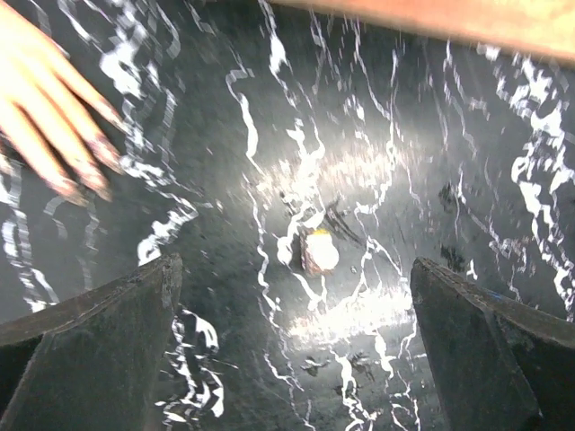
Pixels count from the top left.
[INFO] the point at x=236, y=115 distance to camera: 318mm
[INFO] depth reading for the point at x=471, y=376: 96mm
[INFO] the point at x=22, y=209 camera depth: 303mm
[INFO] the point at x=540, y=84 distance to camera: 336mm
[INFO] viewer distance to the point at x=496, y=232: 326mm
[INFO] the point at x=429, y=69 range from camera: 330mm
